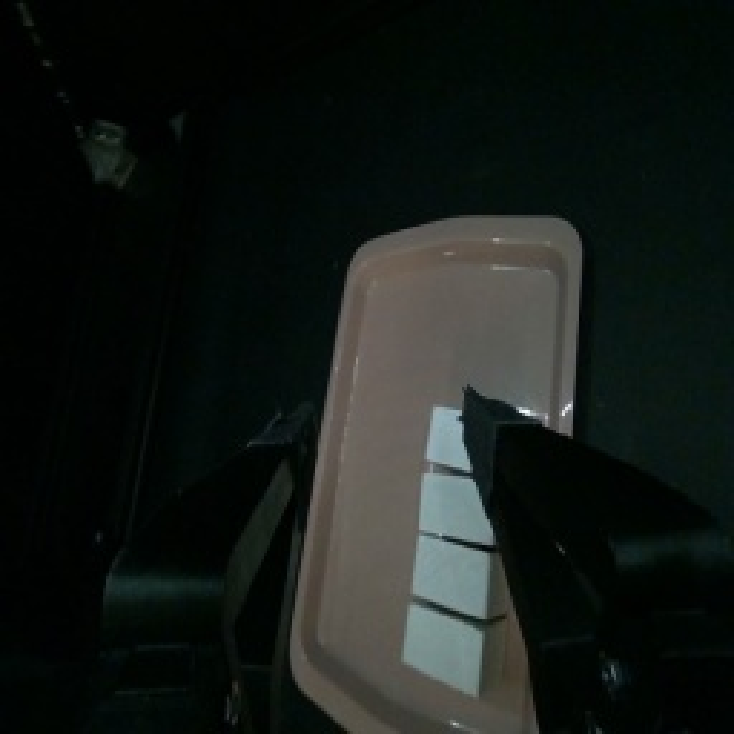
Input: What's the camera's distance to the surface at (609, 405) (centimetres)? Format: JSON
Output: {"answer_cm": 22.8}
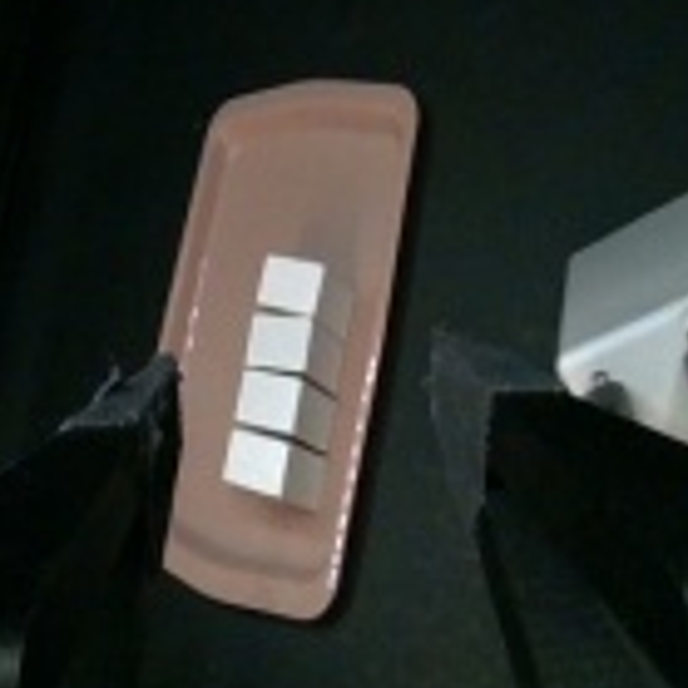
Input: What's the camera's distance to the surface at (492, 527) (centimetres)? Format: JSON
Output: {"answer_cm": 12.7}
